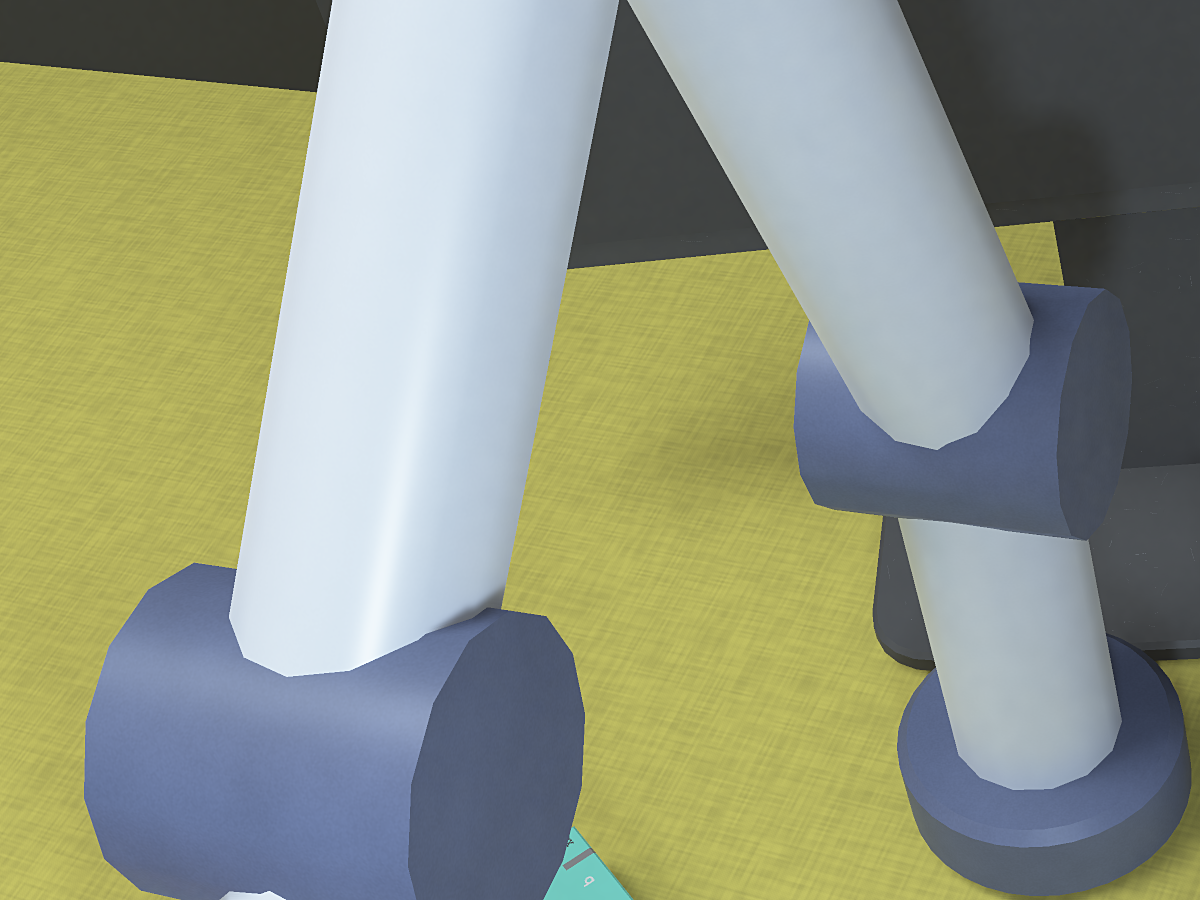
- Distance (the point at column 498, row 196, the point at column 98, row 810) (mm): 157
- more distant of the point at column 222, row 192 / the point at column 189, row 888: point at column 222, row 192
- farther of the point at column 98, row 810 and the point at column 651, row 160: point at column 651, row 160
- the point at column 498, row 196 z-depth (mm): 485
